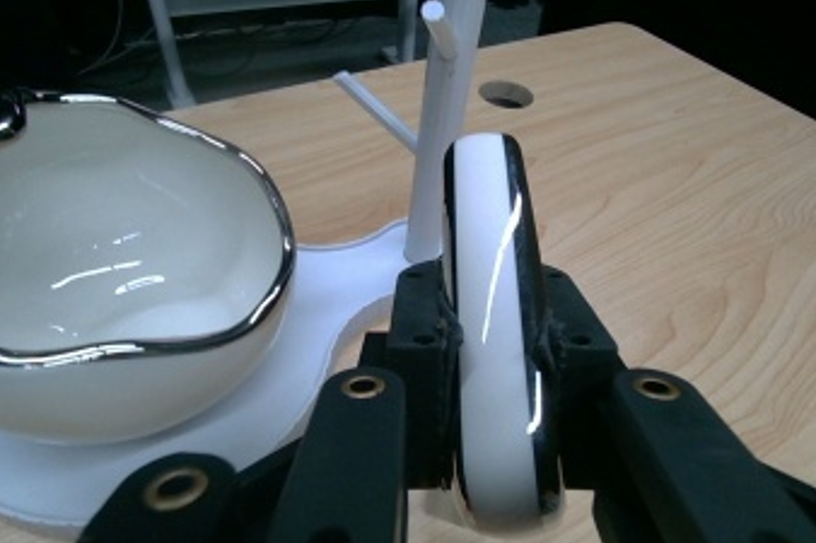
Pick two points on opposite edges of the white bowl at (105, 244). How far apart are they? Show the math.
Real size ≈ 13.1 cm
Opposite edges: (105, 97), (105, 440)
Size in the image = 440 - 97 = 343 px
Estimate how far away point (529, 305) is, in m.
0.09
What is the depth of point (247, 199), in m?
0.24
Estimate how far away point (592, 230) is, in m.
0.35
